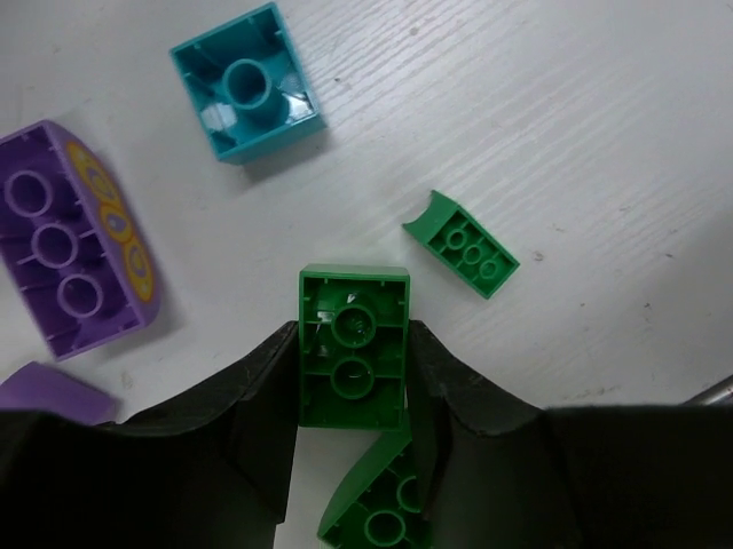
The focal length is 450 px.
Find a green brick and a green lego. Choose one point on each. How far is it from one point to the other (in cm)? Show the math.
Green brick: pixel (372, 511), depth ≈ 14.2 cm
Green lego: pixel (447, 229), depth ≈ 13.1 cm
Gap in the image plane ≈ 9.2 cm
Depth gap = 14.2 - 13.1 = 1.1 cm
Total distance = √(gap in the image plane² + depth gap²) = √(9.2² + 1.1²) = 9.3 cm
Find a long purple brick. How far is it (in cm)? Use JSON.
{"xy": [72, 243], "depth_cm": 13.4}
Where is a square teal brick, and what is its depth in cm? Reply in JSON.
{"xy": [255, 105], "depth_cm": 12.1}
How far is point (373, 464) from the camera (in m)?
0.144
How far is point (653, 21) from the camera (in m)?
0.135
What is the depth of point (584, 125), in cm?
14.1
